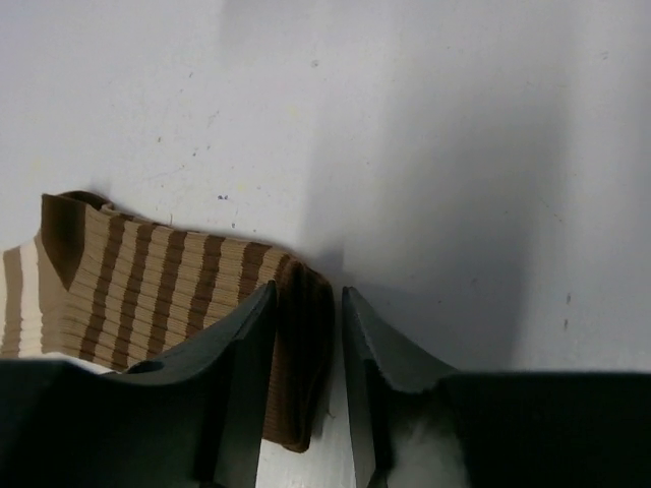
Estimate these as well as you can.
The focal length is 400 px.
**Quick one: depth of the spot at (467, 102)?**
I'd say 5.6 inches.

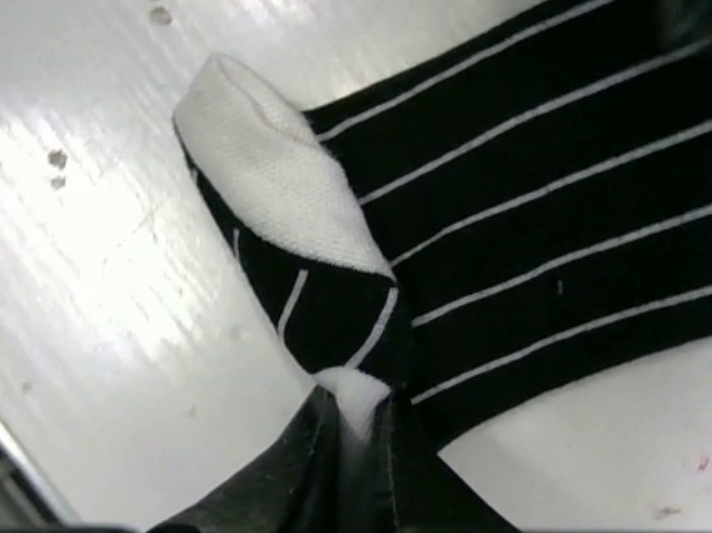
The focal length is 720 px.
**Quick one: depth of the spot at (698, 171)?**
I'd say 6.3 inches.

